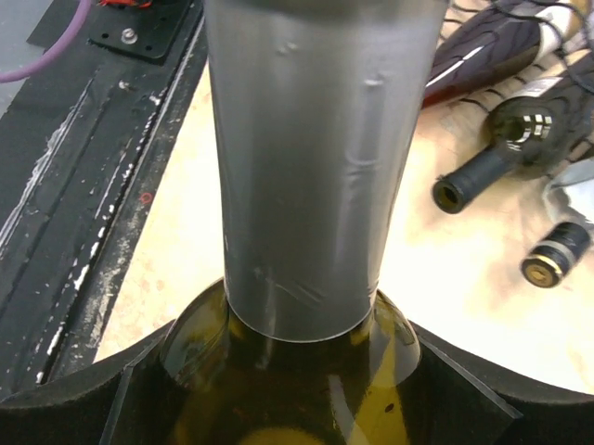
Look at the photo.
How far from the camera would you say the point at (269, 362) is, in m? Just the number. 0.080
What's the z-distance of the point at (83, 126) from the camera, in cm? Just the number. 33.8
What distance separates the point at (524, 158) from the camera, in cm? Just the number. 33.1
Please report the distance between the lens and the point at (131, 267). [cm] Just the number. 30.2
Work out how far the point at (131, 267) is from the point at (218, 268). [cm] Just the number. 6.5
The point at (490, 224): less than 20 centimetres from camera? No
